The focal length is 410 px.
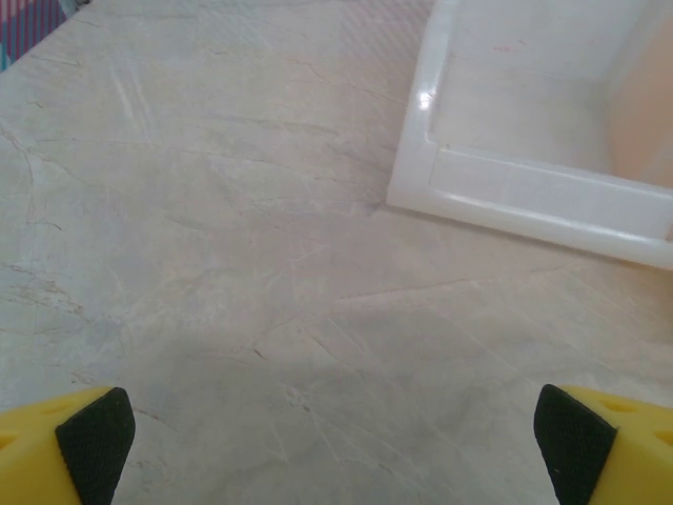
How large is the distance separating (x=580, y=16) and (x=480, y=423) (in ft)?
0.79

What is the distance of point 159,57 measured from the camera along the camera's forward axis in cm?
28.6

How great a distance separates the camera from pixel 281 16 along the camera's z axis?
1.071 feet

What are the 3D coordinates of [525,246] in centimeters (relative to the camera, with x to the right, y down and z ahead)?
(9.0, -0.3, 18.9)

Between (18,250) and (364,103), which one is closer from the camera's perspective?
(18,250)

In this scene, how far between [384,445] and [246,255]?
0.10 m

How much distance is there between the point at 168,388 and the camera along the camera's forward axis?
0.483ft

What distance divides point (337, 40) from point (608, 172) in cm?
20.2

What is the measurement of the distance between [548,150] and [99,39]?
316mm

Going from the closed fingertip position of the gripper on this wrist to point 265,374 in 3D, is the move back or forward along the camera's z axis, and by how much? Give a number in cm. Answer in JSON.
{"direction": "forward", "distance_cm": 5.8}

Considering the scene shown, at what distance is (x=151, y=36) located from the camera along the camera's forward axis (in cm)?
30.3

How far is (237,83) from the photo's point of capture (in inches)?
10.50

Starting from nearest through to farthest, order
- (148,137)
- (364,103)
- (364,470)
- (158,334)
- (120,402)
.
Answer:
1. (120,402)
2. (364,470)
3. (158,334)
4. (148,137)
5. (364,103)

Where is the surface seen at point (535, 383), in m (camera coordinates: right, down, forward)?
(0.076, 0.048, 0.151)

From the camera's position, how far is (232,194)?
0.677 feet

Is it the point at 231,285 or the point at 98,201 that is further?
the point at 98,201

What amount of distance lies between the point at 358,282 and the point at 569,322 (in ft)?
0.29

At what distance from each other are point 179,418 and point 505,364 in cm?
12.0

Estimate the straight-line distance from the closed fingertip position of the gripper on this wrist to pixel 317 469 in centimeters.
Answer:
5.3

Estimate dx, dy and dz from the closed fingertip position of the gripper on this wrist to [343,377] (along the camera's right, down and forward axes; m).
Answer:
(0.004, 0.010, 0.058)

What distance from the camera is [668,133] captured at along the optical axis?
19.0cm

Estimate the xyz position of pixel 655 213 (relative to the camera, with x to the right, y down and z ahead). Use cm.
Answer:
(12.1, -1.5, 15.2)

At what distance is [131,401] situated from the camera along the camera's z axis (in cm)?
14.4

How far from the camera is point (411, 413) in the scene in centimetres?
14.3

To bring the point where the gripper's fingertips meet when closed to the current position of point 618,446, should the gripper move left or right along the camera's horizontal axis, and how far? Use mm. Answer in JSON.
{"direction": "right", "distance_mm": 47}

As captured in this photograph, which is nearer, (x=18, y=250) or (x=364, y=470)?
(x=364, y=470)

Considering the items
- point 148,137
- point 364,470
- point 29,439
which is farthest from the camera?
point 148,137
